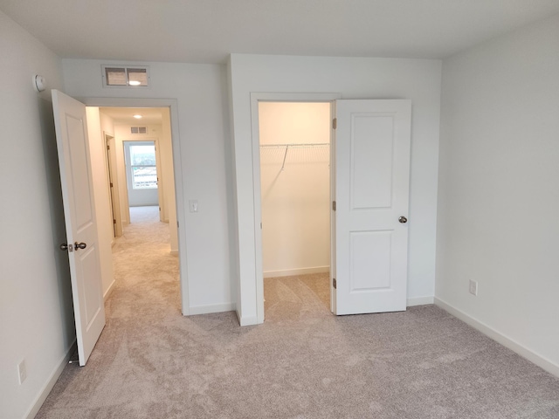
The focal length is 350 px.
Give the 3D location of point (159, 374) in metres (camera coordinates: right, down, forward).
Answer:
(-0.84, 1.15, 2.45)

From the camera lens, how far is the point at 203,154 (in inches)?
127

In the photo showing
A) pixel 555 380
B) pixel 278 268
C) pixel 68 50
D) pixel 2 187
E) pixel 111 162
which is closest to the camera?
pixel 2 187

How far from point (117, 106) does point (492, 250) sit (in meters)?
3.37

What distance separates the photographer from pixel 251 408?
82.1 inches

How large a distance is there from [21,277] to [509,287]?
130 inches

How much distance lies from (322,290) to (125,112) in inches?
182

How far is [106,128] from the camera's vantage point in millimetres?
5840

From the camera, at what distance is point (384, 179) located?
3.19 metres

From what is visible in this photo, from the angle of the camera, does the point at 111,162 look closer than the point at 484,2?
No

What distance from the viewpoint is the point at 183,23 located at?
222 centimetres

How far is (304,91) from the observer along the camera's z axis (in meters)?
3.05

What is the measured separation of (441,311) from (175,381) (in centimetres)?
248

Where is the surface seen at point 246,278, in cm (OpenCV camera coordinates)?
(-29, 61, 312)

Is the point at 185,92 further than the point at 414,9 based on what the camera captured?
Yes

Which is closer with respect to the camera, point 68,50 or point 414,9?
point 414,9

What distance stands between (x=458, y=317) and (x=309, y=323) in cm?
137

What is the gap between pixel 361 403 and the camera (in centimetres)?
211

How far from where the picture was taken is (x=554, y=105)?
89.5 inches

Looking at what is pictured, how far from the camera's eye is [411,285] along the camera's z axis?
3.52 m

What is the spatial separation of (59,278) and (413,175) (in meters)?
3.12

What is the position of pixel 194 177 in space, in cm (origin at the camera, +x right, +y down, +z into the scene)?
(-78, -29, 324)

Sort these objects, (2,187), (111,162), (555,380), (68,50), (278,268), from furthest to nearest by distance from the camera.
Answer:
(111,162) > (278,268) > (68,50) > (555,380) > (2,187)
